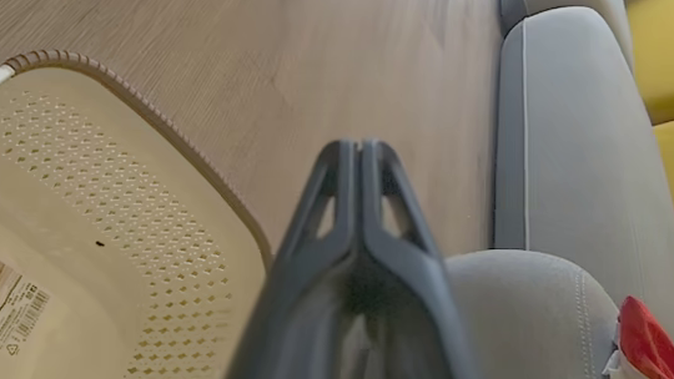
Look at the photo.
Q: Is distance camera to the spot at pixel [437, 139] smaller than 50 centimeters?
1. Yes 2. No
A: 2
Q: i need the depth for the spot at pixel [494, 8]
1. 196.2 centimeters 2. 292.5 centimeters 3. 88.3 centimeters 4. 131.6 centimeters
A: 1
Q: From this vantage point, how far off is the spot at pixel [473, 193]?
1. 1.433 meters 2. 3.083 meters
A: 1
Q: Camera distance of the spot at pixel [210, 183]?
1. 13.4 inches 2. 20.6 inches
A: 2
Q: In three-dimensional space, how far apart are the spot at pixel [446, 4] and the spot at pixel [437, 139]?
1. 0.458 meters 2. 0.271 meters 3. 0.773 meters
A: 1
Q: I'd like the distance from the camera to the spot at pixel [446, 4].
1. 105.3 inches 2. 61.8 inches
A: 2
